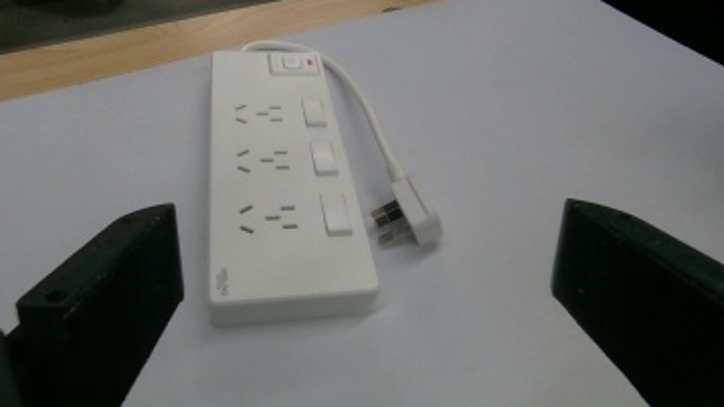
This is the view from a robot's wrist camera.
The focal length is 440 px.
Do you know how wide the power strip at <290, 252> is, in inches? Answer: approximately 3.2 in
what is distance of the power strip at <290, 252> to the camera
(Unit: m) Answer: approximately 0.229 m
